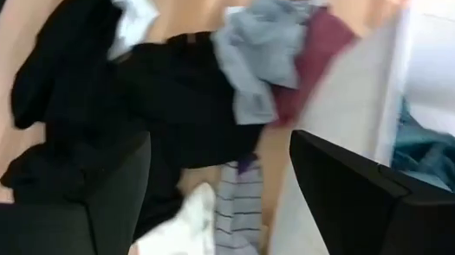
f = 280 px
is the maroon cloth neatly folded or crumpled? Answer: The maroon cloth is crumpled.
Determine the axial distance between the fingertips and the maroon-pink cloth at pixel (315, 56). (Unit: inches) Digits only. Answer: 8.9
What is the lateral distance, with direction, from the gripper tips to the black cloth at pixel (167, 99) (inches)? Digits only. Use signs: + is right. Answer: -2.0
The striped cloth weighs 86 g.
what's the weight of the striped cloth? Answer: The striped cloth weighs 86 g.
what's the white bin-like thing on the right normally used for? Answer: holding or storing items
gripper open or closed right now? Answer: open, jaws apart
